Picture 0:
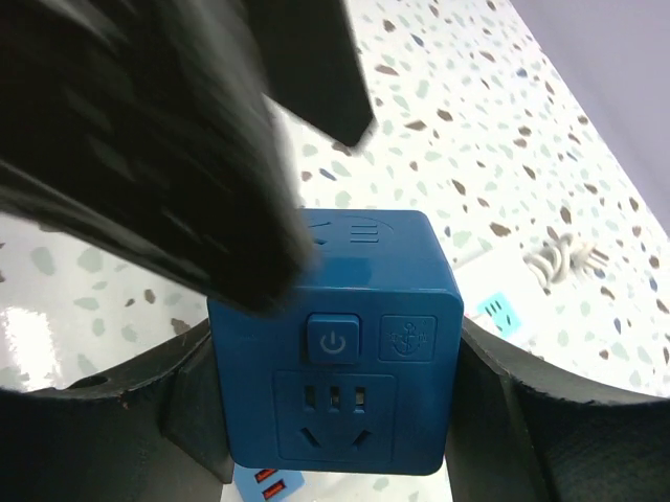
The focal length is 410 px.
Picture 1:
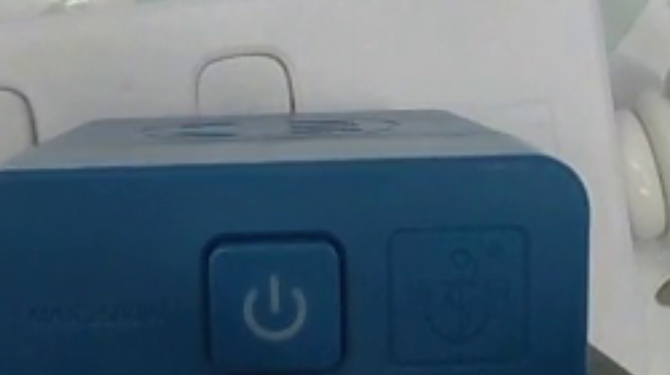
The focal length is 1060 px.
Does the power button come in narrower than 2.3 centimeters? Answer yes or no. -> Yes
